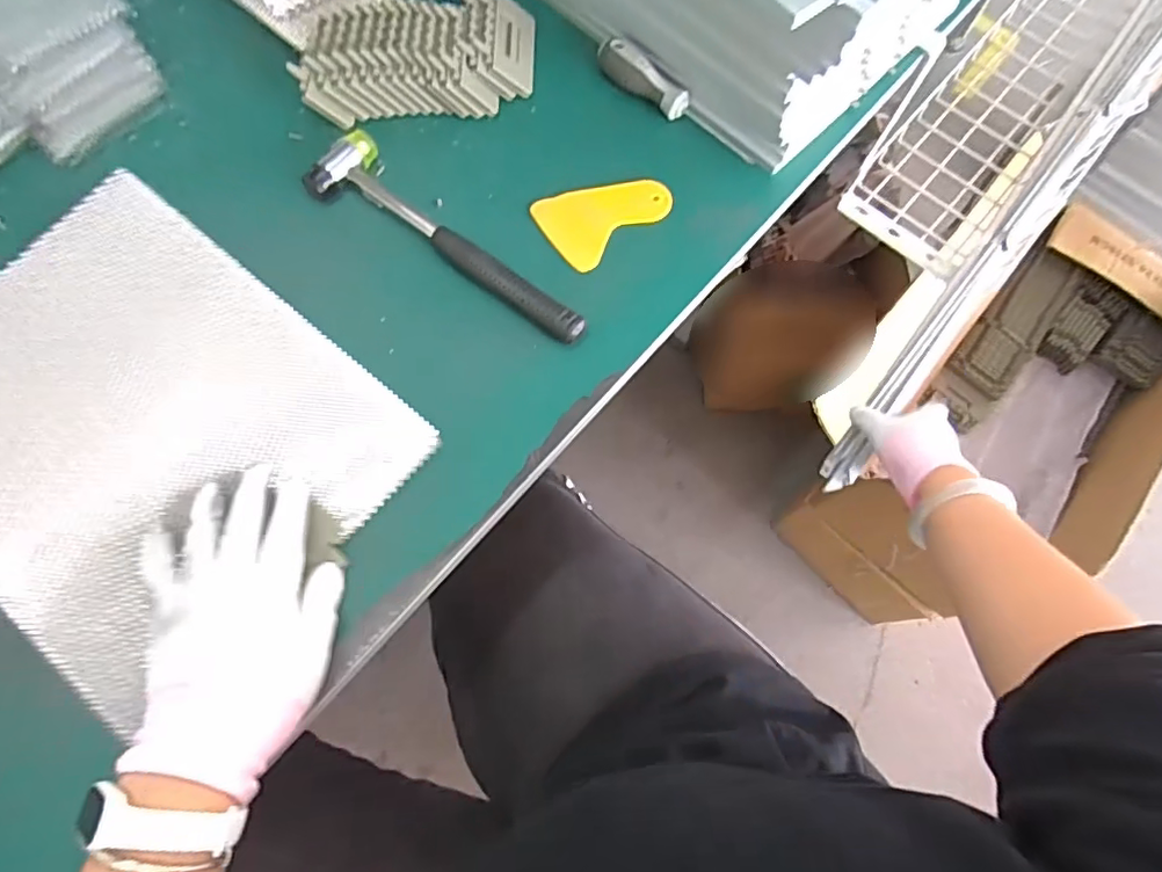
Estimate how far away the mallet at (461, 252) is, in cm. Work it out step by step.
Edge pixels: (334, 143), (570, 343)
True size ≈ 22.8 cm
Apparent size = √((570 - 334)² + (343 - 143)²) = 309 px
Focal length ≈ 650 px
Depth = focal length × true size / apparent size = 650 × 22.8 / 309 = 48.0 cm
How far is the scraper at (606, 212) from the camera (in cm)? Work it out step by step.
Edge pixels: (559, 254), (661, 182)
True size ≈ 9.8 cm
Apparent size = √((661 - 559)² + (254 - 182)²) = 125 px
Depth = focal length × true size / apparent size = 650 × 9.8 / 125 = 51.0 cm
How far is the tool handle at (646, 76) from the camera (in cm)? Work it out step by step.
Edge pixels: (600, 44), (682, 116)
True size ≈ 8.9 cm
Apparent size = √((682 - 600)² + (116 - 44)²) = 109 px
Depth = focal length × true size / apparent size = 650 × 8.9 / 109 = 53.1 cm
